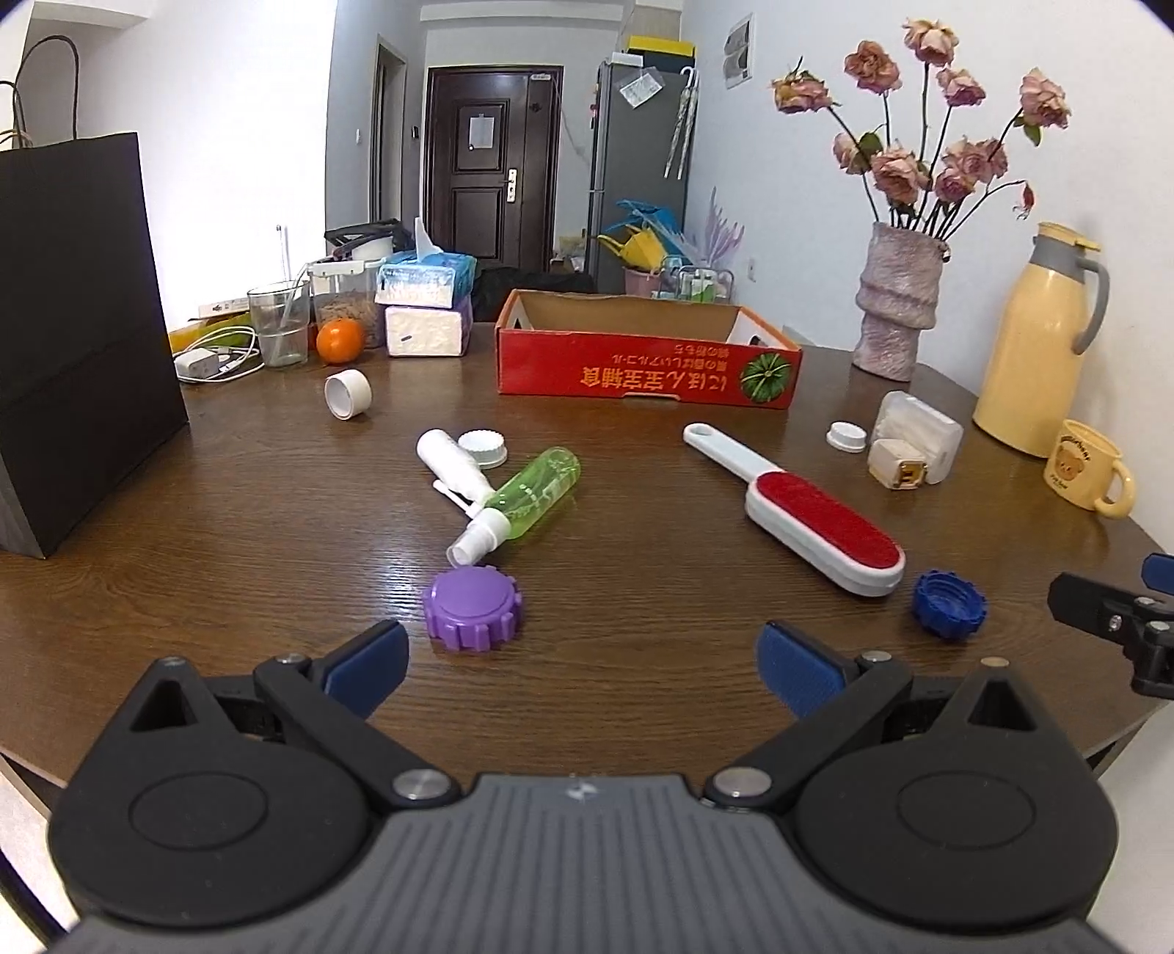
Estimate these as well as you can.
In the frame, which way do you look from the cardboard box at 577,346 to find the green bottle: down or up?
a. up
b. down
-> b
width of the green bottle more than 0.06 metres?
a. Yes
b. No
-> b
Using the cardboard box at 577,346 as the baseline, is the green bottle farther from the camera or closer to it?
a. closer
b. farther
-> a
